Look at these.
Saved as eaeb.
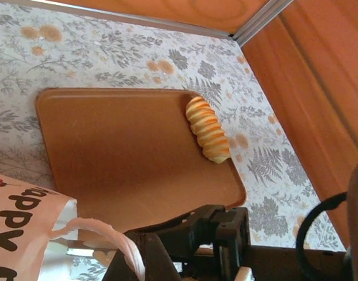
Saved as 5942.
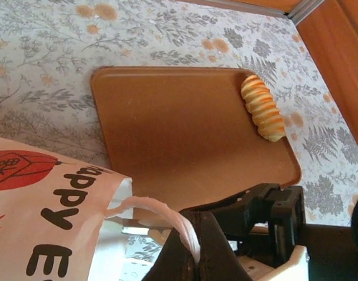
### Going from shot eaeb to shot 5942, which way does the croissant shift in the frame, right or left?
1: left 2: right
2: right

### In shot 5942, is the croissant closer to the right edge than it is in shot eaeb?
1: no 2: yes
2: yes

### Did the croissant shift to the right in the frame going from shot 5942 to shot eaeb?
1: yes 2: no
2: no

